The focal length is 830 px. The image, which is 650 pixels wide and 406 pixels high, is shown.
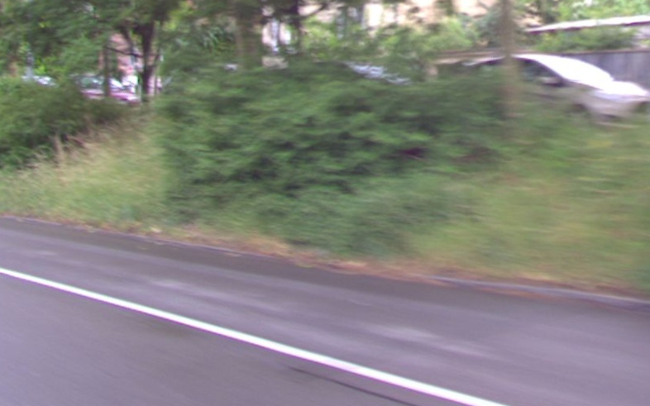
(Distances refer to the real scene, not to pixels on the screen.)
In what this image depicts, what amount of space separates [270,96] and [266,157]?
0.98 m

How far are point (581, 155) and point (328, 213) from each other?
134 inches

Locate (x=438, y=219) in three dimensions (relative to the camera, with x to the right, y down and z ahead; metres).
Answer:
(1.36, 0.20, 9.81)

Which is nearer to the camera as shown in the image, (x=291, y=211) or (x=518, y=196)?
(x=518, y=196)

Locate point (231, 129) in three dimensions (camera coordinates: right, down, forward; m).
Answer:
(-1.29, -1.05, 12.31)

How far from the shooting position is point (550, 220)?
8.97m

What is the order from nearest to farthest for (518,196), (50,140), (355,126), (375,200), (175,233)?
(518,196)
(375,200)
(355,126)
(175,233)
(50,140)

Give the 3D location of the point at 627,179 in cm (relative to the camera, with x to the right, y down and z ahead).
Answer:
(347, -24, 912)

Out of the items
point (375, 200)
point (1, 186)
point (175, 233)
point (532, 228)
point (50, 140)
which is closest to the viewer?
point (532, 228)

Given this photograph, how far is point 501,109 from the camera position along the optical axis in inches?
467

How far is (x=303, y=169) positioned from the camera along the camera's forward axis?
12.0 m

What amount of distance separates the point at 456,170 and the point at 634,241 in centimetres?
304

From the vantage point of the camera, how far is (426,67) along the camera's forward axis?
12171 mm

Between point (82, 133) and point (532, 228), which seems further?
point (82, 133)

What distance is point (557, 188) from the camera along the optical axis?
9466 millimetres

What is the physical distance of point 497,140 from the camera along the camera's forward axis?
11.4 metres

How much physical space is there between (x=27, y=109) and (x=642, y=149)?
659 inches

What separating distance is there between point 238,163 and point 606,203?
5725mm

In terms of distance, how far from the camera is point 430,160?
11.1 m

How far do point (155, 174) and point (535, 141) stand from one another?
8165 millimetres

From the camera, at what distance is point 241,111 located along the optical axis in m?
13.1

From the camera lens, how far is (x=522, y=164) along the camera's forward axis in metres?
10.6

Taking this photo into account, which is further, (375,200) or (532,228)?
(375,200)
